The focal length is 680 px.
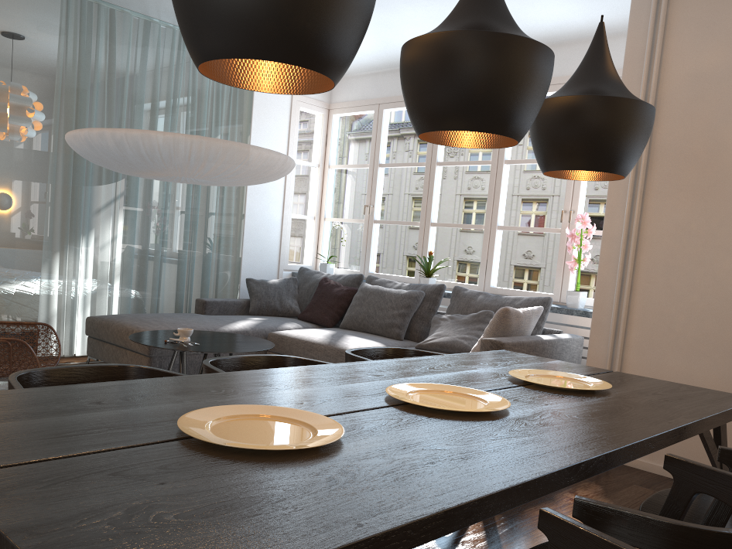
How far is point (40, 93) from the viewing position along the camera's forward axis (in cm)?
501

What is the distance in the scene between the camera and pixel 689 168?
373 centimetres

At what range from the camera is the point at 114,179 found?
547 cm

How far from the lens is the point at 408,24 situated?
524cm

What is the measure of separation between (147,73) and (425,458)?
5.04 meters

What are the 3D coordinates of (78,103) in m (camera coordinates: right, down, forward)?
(-2.16, -1.29, 5.22)

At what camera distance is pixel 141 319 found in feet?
16.4

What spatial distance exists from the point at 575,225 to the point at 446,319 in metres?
1.23

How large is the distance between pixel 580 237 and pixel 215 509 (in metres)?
4.24

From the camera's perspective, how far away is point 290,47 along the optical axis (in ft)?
4.12

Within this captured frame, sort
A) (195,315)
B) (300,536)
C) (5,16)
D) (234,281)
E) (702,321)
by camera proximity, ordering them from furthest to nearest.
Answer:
(234,281) → (195,315) → (5,16) → (702,321) → (300,536)

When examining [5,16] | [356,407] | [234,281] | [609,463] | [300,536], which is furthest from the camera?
[234,281]

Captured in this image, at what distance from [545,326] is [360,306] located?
1446 millimetres

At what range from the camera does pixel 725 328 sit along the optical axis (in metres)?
3.57

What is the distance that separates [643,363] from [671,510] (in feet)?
7.89

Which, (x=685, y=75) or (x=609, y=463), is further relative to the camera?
(x=685, y=75)

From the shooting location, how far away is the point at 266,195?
259 inches

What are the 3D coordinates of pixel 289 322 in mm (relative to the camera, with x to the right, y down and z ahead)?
(-632, 402, 5646)

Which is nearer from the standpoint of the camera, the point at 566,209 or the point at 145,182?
the point at 566,209

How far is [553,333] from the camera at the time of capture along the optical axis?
15.3ft

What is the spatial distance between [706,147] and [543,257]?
59854mm

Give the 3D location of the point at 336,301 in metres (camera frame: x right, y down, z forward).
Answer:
(-0.24, 0.23, 5.72)

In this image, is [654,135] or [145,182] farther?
[145,182]
